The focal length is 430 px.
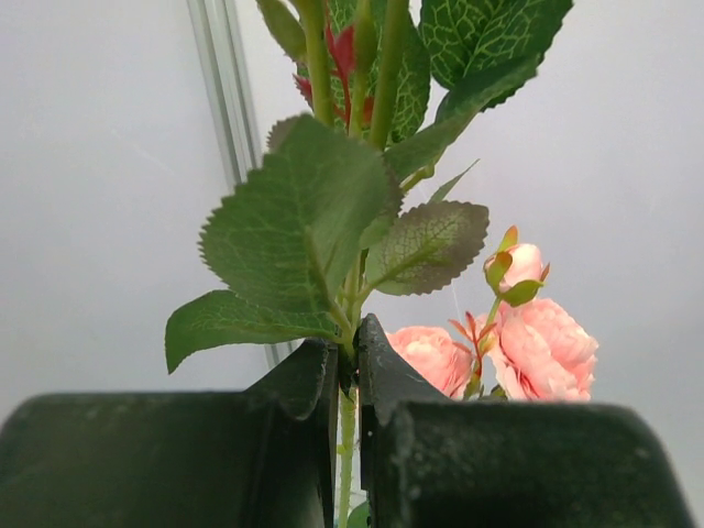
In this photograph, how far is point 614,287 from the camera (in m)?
0.38

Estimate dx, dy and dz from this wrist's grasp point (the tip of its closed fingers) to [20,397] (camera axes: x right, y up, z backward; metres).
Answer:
(-0.223, -0.068, -0.137)

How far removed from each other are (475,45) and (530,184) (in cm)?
29.7

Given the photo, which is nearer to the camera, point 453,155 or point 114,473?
point 114,473

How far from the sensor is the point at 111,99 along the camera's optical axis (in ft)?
1.10

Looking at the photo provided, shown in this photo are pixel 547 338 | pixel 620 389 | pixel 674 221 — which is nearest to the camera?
pixel 547 338

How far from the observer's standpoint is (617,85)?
1.063ft

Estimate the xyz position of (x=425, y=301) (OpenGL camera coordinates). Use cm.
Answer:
(7.6, -3.6, -45.9)

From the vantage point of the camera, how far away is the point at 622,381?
1.338 ft

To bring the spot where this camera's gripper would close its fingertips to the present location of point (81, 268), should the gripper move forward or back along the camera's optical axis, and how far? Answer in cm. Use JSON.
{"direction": "forward", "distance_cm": 17.1}

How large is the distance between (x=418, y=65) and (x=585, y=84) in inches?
11.56

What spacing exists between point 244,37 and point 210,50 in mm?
37

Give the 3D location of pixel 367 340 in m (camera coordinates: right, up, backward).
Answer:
(0.004, -0.020, -0.116)

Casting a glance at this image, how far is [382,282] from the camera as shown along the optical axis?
0.12 metres

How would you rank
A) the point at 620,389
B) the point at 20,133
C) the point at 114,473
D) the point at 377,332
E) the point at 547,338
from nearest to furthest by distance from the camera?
the point at 114,473
the point at 377,332
the point at 547,338
the point at 20,133
the point at 620,389

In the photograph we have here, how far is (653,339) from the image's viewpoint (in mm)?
382

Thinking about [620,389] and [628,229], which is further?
[620,389]

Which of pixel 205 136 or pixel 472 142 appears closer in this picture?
pixel 472 142

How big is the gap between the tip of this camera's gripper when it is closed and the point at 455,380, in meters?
0.11

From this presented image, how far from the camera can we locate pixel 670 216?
342mm

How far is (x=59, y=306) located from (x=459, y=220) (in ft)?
1.02

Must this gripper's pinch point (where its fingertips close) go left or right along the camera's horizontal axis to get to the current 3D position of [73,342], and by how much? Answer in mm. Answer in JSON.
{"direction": "left", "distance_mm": 207}

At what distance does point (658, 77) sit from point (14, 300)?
47.8 cm

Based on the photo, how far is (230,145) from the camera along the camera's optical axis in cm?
44.9

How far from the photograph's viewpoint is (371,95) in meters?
0.11

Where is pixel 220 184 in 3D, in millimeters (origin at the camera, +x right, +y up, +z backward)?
(-140, 88, -452)

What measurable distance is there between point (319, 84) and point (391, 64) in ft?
0.06
